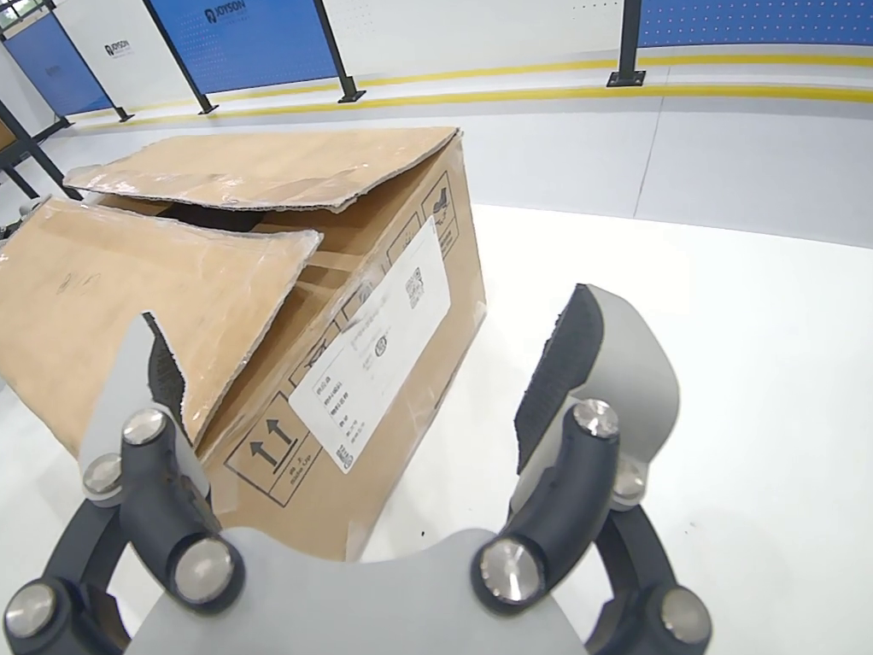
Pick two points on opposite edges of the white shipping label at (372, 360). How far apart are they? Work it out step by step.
Actual size ~ 11.8 cm
Edges: (317, 437), (443, 263)
Apparent size = sqrt((443 - 317)**2 + (437 - 263)**2) = 215 px
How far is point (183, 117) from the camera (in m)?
3.212
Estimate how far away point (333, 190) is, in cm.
18.5
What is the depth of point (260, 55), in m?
2.612
